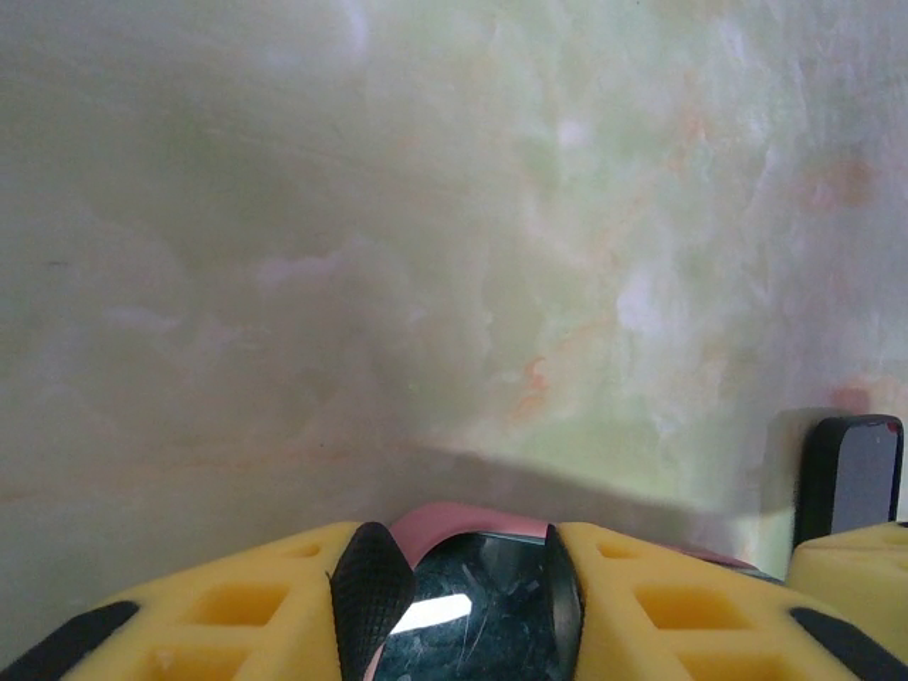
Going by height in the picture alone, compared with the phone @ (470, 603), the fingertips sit higher.
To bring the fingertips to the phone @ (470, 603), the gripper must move 0.2cm to the right, 1.8cm down and 0.4cm back.
